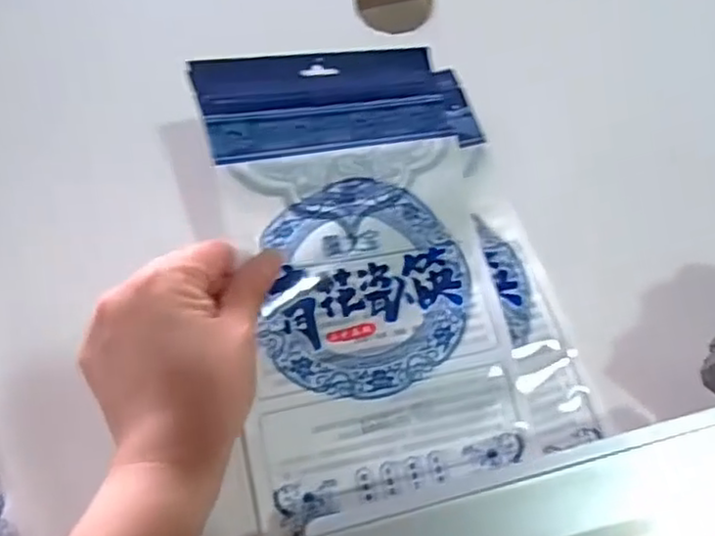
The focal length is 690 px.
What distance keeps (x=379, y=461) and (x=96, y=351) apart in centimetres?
15.2

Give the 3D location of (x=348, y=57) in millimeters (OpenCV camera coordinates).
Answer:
(-5, -123, 405)

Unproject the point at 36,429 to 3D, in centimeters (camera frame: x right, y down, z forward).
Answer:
(-17.0, 8.6, 37.2)

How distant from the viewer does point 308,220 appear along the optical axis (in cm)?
38.3

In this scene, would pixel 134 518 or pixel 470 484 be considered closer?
pixel 134 518

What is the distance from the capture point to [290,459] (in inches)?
14.14

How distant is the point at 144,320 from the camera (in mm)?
310

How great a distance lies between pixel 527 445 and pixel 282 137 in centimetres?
21.1

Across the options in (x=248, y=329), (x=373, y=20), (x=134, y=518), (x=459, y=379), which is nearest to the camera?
(x=134, y=518)

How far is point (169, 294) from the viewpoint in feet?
1.018

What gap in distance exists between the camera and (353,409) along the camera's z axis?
0.368m

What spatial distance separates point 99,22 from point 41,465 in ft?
0.997

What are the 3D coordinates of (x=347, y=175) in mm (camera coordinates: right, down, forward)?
(-5, -51, 382)

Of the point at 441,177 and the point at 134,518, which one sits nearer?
the point at 134,518

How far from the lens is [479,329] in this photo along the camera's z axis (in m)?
0.381

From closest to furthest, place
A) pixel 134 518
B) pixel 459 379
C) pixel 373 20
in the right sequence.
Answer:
pixel 134 518 < pixel 459 379 < pixel 373 20

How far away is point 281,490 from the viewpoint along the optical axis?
0.355 m

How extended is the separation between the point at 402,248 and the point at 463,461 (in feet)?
0.406

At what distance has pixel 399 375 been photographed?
37.3 cm

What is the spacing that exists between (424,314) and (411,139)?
0.104m

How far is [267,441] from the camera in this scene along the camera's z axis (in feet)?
1.183

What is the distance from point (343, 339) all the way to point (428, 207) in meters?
0.095
